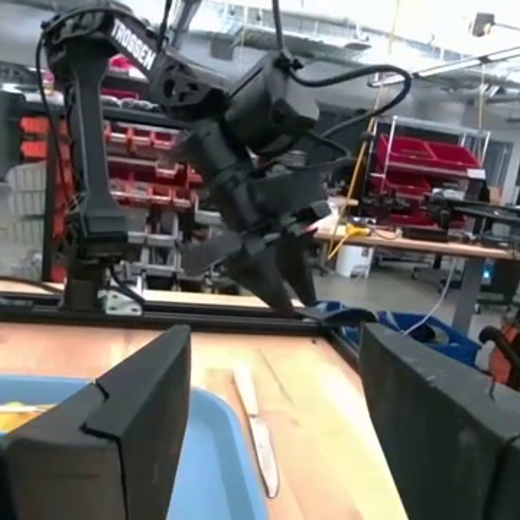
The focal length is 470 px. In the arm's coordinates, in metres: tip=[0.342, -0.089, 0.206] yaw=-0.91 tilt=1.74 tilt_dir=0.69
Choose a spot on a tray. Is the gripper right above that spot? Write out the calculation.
Tray: at (218, 491)
Spot straight below the gripper: below the picture
Error right in the picture: about 0.006 m
Error up in the picture: about 0.222 m
Picture right, in the arm's axes = (cos(yaw), sin(yaw)) = (cos(-0.91), sin(-0.91)) = (0.614, -0.790)
Picture up, in the arm's axes = (-sin(yaw), cos(yaw)) = (0.790, 0.614)
Move = error right * picture right + error up * picture up = 0.006 * (0.614, -0.790) + 0.222 * (0.790, 0.614) = (0.179, 0.132) m
Goal = tip + move = (0.342, -0.089) + (0.179, 0.132) = (0.521, 0.043) m
Distance to move = sqrt(0.179^2 + 0.132^2) = 0.222 m
Lined up (within 0.02 m)? 0.222 >= 0.02, so no
